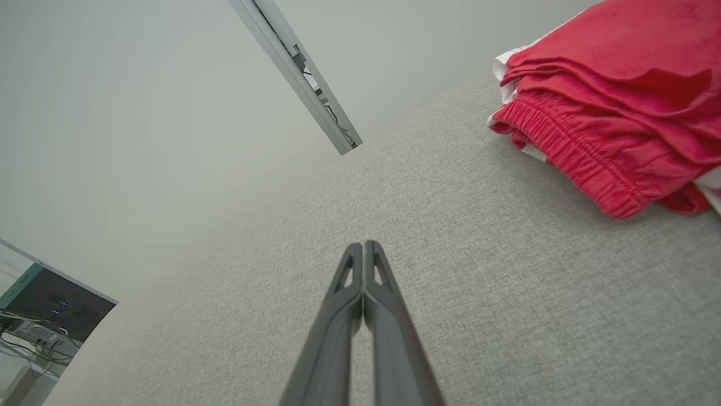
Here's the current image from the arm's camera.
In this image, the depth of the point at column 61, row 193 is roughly 71 cm.
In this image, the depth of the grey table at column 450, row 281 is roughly 17 cm.
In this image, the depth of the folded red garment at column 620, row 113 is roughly 12 cm.
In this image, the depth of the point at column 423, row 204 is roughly 23 cm.
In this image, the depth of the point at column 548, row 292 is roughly 14 cm.
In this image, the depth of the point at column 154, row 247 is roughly 85 cm.
